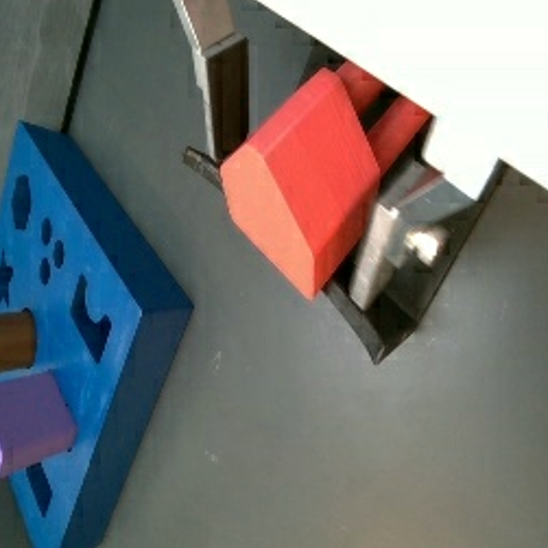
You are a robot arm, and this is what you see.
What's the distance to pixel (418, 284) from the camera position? 7.1 in
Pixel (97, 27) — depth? 13.4 in
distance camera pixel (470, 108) 2.6 in
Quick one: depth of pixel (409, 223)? 4.1 in
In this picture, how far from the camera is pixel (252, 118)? 9.6 in
